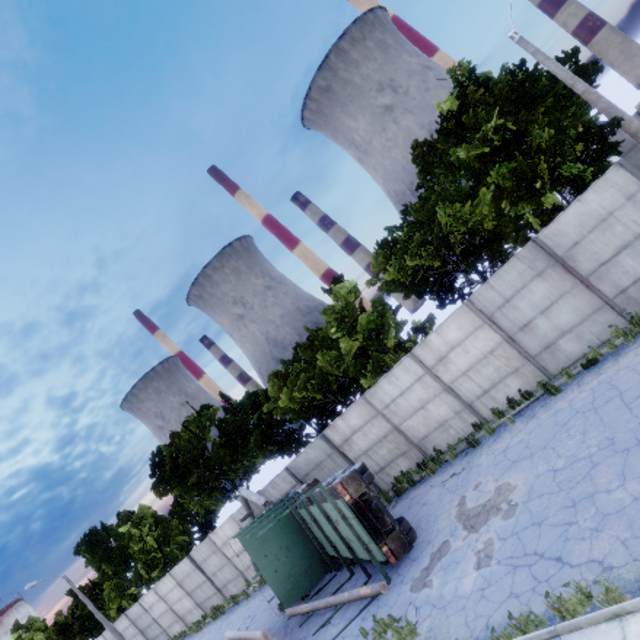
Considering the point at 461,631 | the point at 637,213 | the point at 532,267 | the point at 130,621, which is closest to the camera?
the point at 461,631

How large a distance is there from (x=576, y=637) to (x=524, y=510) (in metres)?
3.95

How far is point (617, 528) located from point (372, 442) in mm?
11523

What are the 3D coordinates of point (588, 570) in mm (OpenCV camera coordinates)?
(4507, 4299, 8285)

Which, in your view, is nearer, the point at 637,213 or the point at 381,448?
the point at 637,213

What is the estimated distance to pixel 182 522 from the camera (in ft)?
126

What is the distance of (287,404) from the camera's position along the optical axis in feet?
73.4

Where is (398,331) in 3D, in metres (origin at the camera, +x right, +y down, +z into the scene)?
(3.27, 0.57, 20.66)

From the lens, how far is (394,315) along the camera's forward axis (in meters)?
20.9

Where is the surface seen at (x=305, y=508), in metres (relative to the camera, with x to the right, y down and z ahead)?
(-0.58, 6.71, 16.23)

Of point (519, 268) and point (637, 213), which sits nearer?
point (637, 213)

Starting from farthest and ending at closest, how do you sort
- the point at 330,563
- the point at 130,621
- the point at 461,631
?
the point at 130,621 > the point at 330,563 > the point at 461,631

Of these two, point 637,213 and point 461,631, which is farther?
point 637,213

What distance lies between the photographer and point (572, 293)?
15.3 meters

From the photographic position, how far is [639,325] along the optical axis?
1384cm

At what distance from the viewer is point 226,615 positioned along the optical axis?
81.8ft

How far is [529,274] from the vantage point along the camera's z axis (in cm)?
1568

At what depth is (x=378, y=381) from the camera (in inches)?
731

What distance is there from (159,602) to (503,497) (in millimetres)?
28419

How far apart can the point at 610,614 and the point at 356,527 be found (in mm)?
7287

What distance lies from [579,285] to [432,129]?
77.0 metres

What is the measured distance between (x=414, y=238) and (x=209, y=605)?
25.7m

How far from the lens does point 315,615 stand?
610 inches
